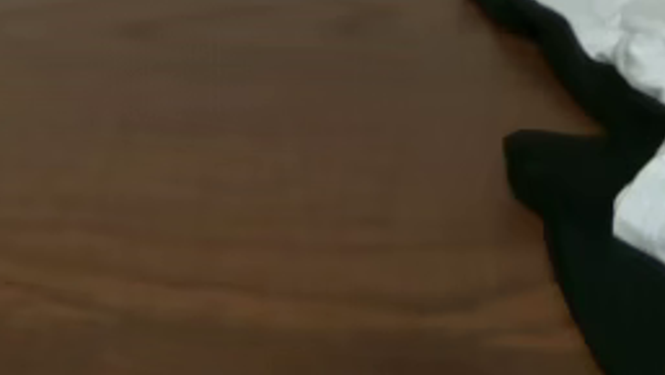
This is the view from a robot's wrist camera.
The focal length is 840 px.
point <177, 203> distance from viewpoint: 39.1 centimetres
foreground pick, point <24, 53> vs point <58, 259>: point <58, 259>
point <89, 16> depth from viewpoint: 53.8 centimetres
